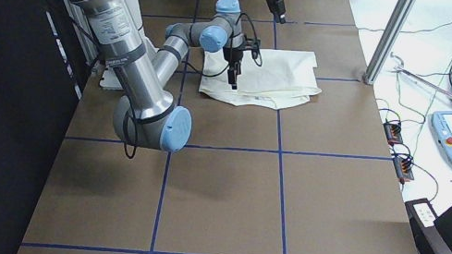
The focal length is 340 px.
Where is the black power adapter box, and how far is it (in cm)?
(435, 253), 106.7 cm
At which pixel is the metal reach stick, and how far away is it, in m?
(446, 91), 1.531 m
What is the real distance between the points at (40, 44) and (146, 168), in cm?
53.7
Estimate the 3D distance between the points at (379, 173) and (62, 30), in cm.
126.6
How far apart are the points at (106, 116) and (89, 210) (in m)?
0.400
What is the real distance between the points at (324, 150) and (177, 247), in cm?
63.0
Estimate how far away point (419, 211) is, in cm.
113.9
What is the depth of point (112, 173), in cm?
118.2
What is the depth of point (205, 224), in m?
1.066
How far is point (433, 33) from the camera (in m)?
1.809
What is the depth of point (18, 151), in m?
1.064
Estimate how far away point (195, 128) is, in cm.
129.5
